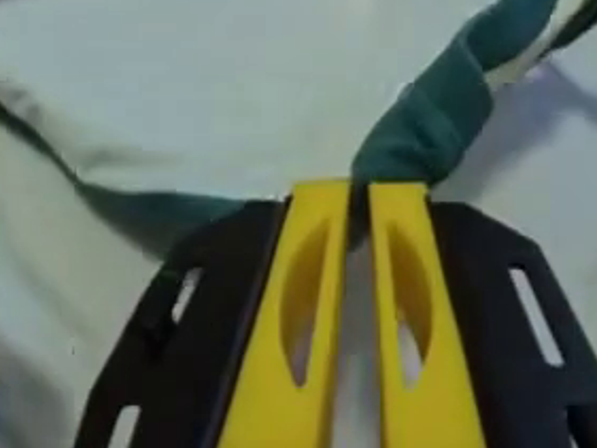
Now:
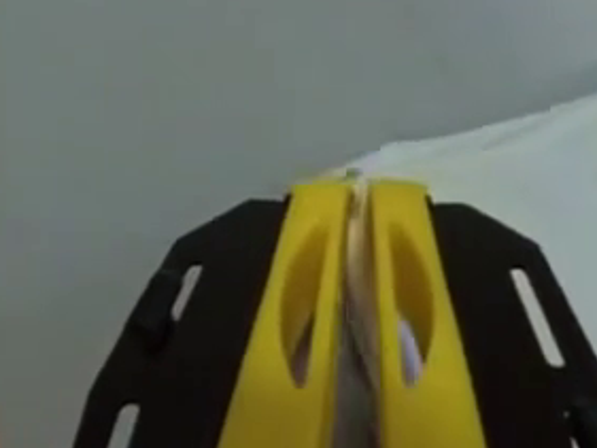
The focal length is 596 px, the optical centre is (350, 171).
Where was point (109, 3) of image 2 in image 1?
out of view
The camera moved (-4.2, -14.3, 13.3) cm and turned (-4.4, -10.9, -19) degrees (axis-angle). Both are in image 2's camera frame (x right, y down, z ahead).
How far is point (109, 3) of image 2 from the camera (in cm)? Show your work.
In image 1: out of view, so can't triangulate
Depth by eye ≈ 25.9 cm
